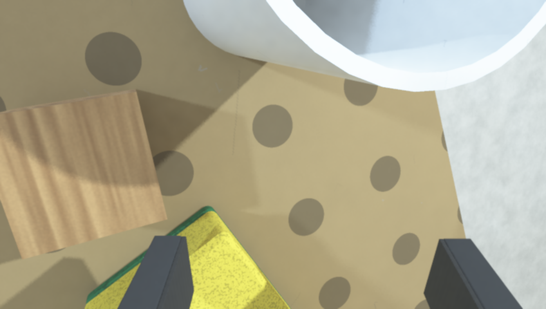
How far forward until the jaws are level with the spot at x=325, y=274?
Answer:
5.2 cm
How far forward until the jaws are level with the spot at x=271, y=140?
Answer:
6.2 cm
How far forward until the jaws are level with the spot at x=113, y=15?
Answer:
5.6 cm
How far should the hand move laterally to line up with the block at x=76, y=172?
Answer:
6.5 cm to the left
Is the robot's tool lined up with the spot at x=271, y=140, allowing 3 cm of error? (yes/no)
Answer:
Yes
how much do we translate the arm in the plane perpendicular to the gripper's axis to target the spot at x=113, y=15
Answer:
6.9 cm to the left, 6.4 cm up
